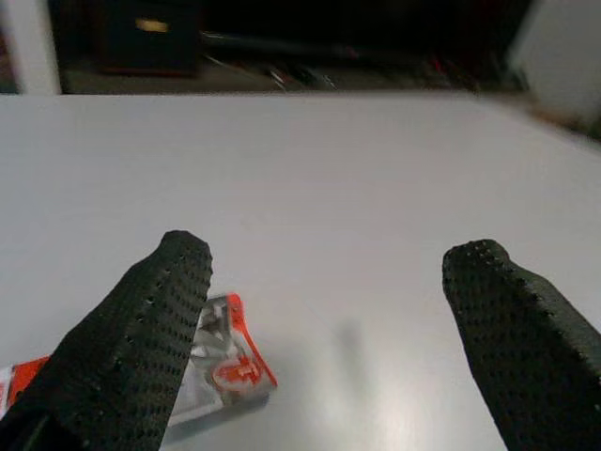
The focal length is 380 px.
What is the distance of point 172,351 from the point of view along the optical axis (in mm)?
77

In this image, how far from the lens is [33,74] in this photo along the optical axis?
0.749 m

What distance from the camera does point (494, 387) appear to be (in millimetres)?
77

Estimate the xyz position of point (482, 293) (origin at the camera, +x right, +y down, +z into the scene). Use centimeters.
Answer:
(4.1, 1.6, 8.4)

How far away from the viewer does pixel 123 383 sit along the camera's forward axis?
0.195 feet

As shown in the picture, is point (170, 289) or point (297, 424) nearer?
point (170, 289)

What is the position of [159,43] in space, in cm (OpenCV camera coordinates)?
(-30.9, -40.3, 85.9)

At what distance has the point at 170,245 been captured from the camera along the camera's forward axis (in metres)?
0.088

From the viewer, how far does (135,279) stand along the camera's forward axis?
0.073 m

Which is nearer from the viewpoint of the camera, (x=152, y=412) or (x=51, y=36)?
(x=152, y=412)

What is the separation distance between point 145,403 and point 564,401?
0.226ft

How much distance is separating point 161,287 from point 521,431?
0.072 m

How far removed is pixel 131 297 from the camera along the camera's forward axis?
2.68 inches

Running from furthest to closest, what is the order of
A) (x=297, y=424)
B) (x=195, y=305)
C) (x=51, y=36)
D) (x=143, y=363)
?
(x=51, y=36)
(x=297, y=424)
(x=195, y=305)
(x=143, y=363)

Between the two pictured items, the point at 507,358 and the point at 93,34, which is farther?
the point at 93,34

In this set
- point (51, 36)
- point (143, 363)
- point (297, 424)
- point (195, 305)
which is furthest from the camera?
point (51, 36)

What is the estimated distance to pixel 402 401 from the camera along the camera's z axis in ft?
0.637

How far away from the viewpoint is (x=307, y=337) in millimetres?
217

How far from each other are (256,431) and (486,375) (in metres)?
0.123

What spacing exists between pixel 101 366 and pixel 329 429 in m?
0.148

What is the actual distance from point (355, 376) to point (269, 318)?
58 millimetres

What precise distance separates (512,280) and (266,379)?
0.483 feet

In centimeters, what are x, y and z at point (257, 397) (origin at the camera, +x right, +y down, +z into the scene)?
(-1.8, 8.5, 18.3)
